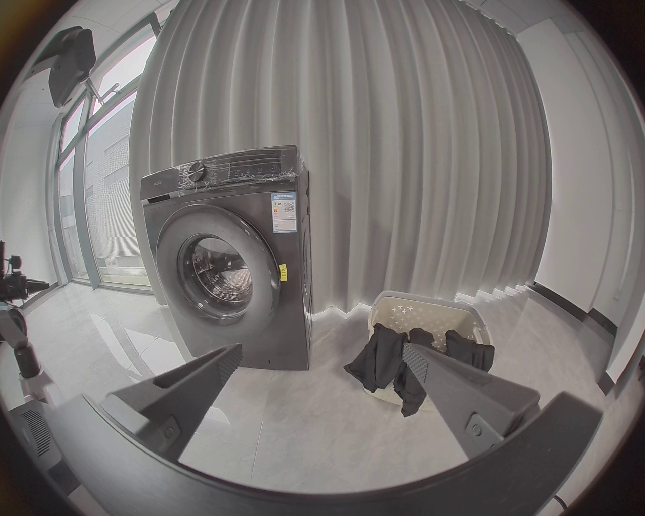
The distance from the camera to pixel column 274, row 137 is 77.2 cm.
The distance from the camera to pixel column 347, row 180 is 83.4 cm.
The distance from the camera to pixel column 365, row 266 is 106.2 cm.
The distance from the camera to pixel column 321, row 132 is 76.5 cm.
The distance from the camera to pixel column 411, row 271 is 100.1 cm.
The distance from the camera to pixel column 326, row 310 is 109.0 cm.
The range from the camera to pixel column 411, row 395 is 35.5 cm.
